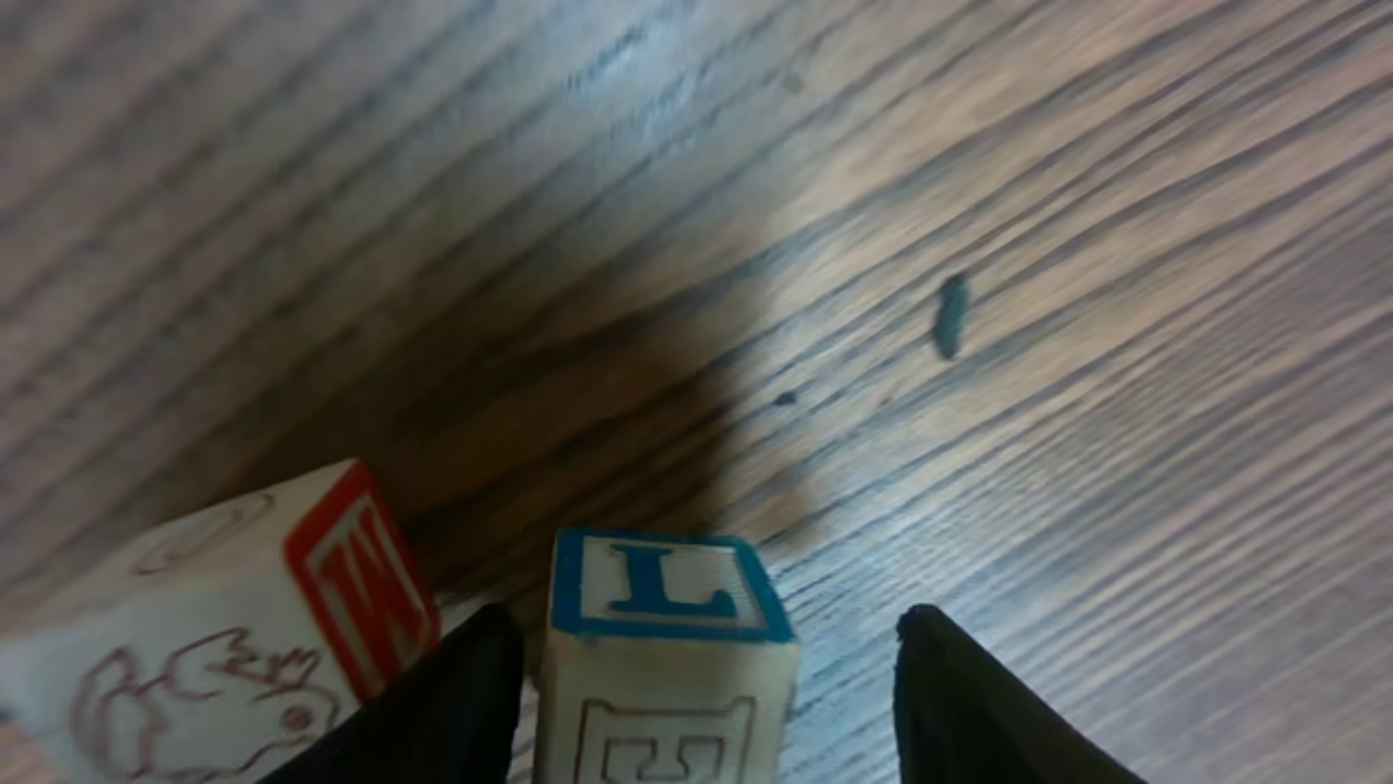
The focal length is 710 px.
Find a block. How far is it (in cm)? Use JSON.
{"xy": [669, 663], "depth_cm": 8.0}
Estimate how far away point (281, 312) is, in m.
0.094
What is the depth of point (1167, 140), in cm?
10.7
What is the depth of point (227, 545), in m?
0.077
